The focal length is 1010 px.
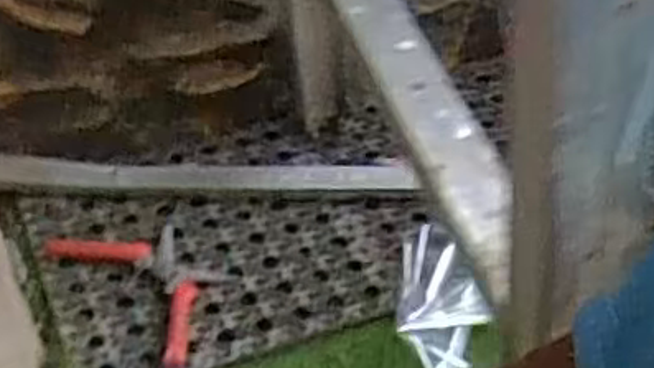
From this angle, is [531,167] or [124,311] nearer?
[531,167]

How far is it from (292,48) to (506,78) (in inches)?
11.56

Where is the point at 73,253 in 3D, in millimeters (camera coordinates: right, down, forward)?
(-244, 66, 962)

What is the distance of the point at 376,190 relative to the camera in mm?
1031

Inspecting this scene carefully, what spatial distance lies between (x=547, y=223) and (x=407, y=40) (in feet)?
1.070

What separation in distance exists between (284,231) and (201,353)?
6.86 inches

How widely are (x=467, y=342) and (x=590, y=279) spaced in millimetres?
430

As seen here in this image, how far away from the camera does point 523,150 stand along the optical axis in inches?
16.25

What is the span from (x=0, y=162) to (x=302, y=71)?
324 mm

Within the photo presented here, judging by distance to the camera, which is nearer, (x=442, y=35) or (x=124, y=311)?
(x=124, y=311)

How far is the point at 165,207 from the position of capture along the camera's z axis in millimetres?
1016

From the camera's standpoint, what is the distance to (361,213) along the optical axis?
1020 mm

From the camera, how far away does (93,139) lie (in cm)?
103.9

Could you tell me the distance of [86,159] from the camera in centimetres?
103.7

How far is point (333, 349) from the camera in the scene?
0.889 metres

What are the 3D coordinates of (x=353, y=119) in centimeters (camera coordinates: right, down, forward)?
(2.9, -7.0, 111.2)

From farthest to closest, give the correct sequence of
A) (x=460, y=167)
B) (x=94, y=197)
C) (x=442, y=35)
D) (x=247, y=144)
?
(x=442, y=35) > (x=247, y=144) > (x=94, y=197) > (x=460, y=167)

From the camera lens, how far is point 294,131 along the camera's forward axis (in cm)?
112.1

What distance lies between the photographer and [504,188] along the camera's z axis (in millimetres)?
618

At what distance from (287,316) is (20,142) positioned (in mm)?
336

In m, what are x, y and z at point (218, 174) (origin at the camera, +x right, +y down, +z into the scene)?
(-0.112, -0.010, 1.040)

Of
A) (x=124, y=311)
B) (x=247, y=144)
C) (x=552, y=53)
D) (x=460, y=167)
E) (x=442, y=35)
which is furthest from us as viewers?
(x=442, y=35)
